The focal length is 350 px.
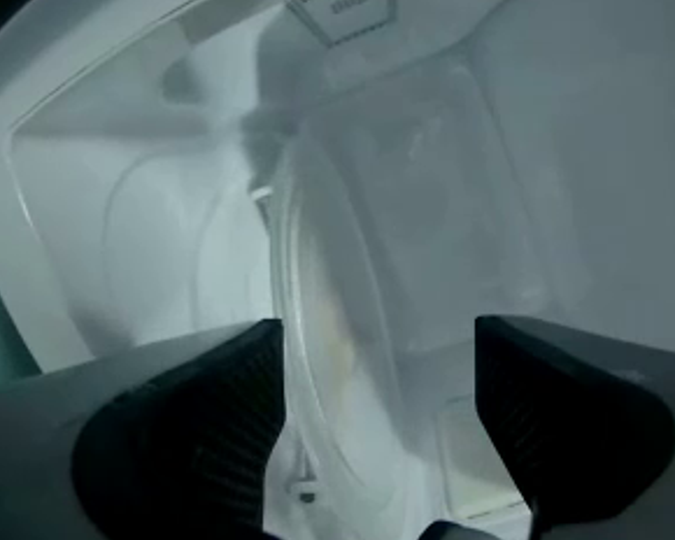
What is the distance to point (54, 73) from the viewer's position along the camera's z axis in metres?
0.058

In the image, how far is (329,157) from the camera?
1.034ft

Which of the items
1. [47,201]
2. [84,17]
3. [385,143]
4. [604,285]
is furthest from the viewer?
[385,143]

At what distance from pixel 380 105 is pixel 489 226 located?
0.156 metres

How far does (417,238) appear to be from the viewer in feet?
1.105

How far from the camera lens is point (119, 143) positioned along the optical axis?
108mm

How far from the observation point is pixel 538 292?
1.095ft

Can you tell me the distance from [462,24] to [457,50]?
5.7 centimetres

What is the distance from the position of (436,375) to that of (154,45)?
36.1 centimetres

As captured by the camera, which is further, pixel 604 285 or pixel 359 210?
pixel 359 210

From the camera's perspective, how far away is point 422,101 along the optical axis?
278 millimetres

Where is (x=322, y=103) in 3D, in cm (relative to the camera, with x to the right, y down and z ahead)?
(-1.6, -14.5, 28.6)

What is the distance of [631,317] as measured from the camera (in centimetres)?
20.3

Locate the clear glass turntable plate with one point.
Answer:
[327,278]

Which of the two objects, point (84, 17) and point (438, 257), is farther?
point (438, 257)

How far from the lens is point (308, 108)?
11.22 inches

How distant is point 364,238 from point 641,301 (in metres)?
0.237

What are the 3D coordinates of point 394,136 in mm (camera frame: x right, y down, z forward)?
(51, -119, 297)
